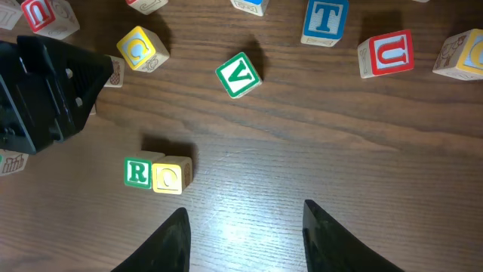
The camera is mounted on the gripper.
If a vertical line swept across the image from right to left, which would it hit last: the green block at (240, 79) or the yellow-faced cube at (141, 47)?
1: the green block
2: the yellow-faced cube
2
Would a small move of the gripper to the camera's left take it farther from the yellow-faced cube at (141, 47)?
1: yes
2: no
2
